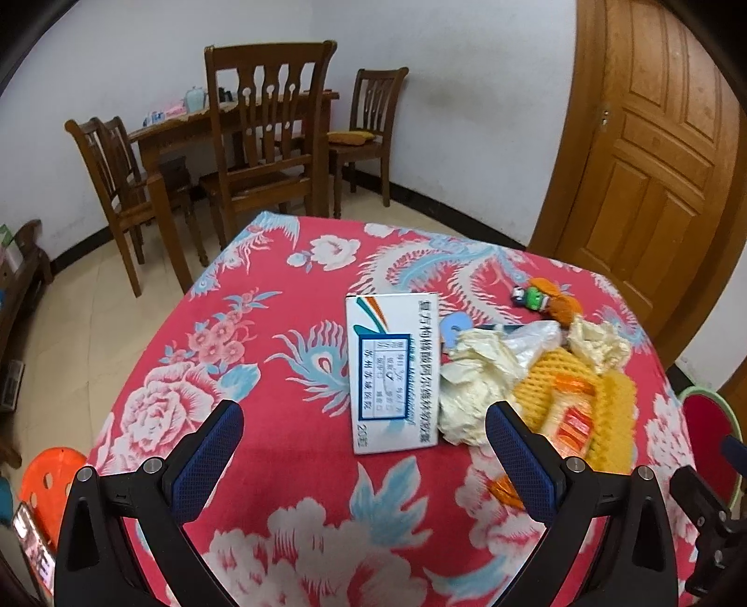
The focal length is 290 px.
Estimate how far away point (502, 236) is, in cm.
136.8
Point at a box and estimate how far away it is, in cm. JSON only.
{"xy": [392, 331], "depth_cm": 15.1}
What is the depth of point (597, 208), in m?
1.04
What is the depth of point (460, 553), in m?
0.12
